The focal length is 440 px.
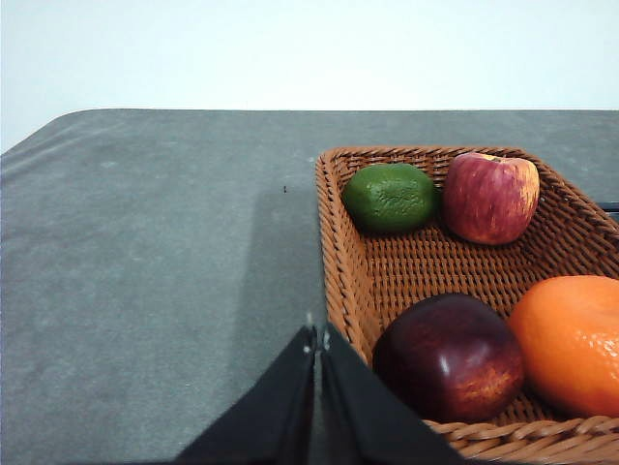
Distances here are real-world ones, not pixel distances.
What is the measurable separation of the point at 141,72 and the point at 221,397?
59.5 centimetres

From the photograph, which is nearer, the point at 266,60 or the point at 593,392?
the point at 593,392

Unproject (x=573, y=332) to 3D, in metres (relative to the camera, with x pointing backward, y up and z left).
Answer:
(-0.207, -0.047, -0.118)

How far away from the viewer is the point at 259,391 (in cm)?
8.9

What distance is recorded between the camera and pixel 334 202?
0.314 m

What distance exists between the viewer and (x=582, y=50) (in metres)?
0.695

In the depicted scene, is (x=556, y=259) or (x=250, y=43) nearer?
(x=556, y=259)

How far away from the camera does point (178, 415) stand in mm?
240

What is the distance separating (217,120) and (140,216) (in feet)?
0.979

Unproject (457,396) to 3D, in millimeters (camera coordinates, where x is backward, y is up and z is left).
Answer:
(-187, -70, -57)

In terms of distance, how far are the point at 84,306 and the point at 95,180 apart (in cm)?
22.1

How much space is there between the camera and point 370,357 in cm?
23.1

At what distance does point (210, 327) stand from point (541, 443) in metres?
0.207

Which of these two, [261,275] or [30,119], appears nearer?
[261,275]

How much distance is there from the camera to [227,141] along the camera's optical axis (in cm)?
59.8

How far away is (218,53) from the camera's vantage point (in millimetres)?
675

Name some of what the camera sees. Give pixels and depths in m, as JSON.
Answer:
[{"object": "green lime", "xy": [390, 196], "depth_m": 0.346}, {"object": "red-yellow apple", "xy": [491, 196], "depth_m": 0.326}, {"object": "dark purple fruit", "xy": [450, 356], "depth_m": 0.192}, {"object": "orange tangerine", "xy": [570, 343], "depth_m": 0.205}, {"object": "basket", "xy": [425, 270], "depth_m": 0.336}]

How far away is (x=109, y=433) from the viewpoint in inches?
9.03
